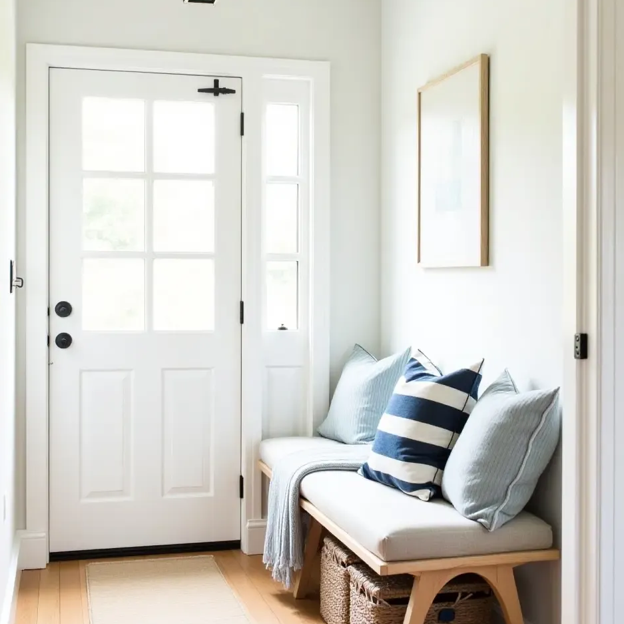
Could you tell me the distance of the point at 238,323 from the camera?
397 cm

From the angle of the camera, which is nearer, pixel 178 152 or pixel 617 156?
pixel 617 156

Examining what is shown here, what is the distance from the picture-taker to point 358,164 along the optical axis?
4.07 meters

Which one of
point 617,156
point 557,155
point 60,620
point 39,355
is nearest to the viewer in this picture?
point 617,156

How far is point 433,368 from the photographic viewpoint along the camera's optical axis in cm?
329

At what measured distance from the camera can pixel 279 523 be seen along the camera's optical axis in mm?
3271

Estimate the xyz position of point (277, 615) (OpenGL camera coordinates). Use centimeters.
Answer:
(-12, -109, -320)

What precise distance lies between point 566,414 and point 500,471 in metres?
0.35

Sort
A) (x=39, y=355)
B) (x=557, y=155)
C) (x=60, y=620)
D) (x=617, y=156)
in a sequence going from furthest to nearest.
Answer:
(x=39, y=355) > (x=60, y=620) > (x=557, y=155) > (x=617, y=156)

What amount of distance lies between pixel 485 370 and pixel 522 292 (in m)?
0.37

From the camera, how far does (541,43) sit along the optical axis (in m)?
2.70

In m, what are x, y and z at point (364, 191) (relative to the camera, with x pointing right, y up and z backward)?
(0.24, 0.55, -4.09)

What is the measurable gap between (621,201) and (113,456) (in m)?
2.48

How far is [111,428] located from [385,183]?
1628 mm

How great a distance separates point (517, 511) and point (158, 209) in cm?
208

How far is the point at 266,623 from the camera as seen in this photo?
313cm

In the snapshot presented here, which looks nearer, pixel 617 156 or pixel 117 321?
pixel 617 156

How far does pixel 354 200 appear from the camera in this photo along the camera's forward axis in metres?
4.08

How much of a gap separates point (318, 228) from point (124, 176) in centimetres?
88

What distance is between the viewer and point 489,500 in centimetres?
259

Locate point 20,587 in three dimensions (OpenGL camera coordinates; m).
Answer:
(-1.14, -1.08, -3.48)

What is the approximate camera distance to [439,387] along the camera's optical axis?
9.44ft
